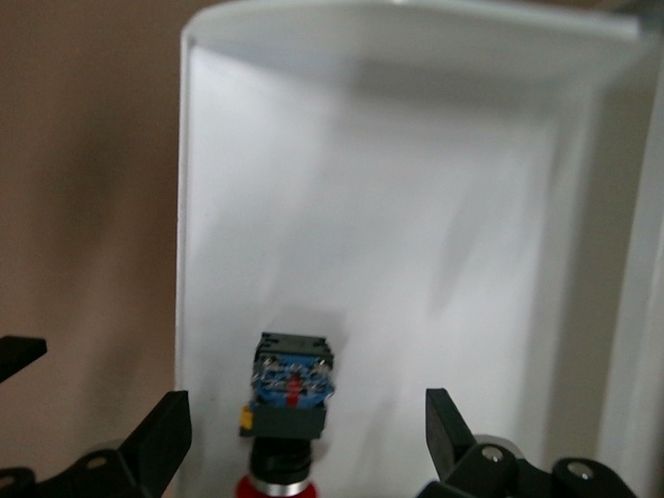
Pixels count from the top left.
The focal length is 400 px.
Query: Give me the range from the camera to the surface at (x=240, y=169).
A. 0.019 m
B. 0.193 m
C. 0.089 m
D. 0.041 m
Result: B
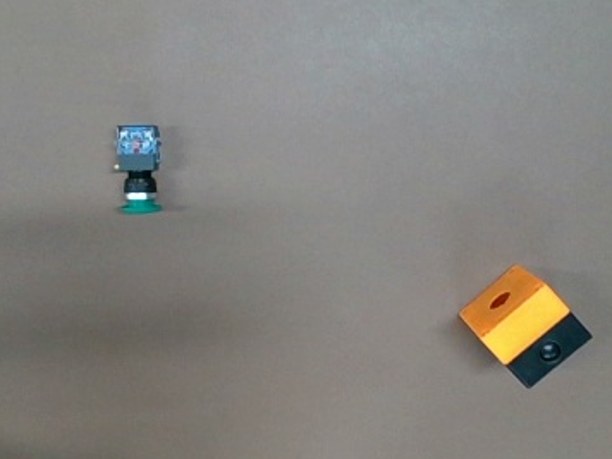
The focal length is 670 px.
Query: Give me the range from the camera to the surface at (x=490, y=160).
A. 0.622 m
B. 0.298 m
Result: A
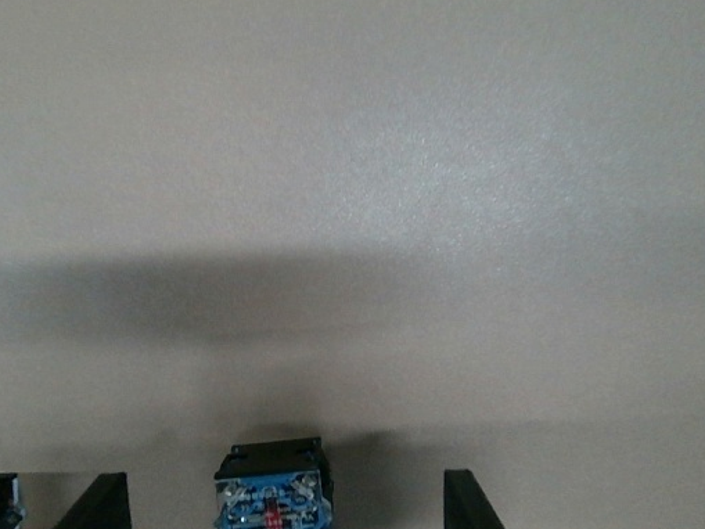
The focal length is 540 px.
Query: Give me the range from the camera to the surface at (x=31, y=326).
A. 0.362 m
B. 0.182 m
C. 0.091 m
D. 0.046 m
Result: B
